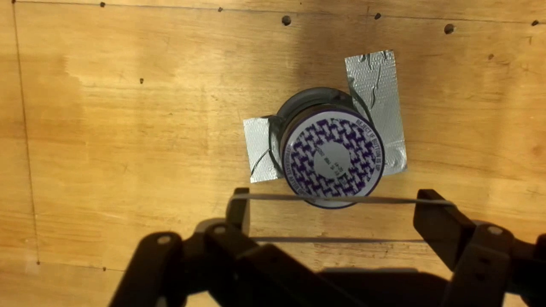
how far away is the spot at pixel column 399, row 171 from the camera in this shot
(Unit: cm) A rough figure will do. Roughly 34 cm.
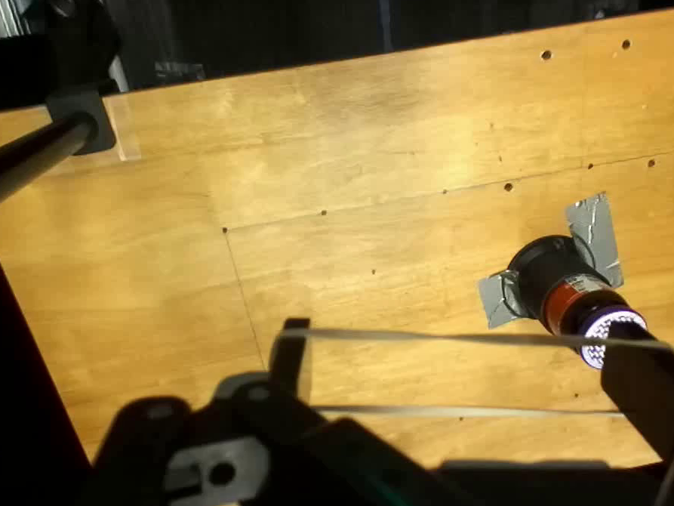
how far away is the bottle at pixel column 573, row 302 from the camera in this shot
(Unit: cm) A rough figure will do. Roughly 53 cm.
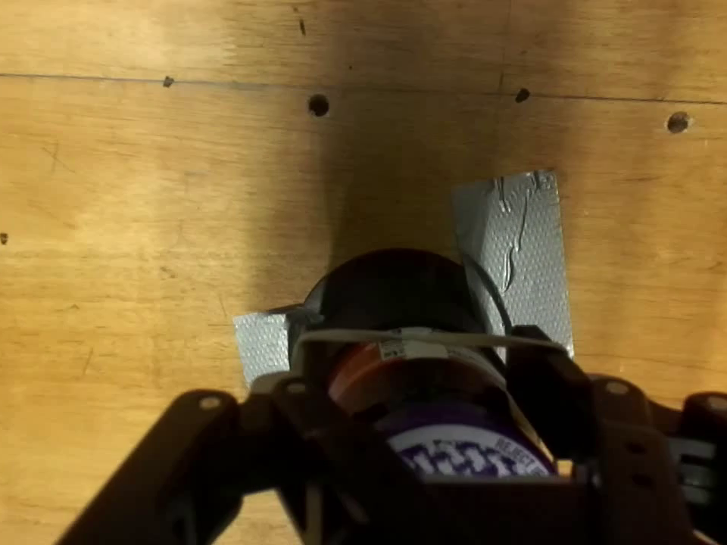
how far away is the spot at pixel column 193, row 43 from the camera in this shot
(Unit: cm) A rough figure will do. Roughly 25 cm.
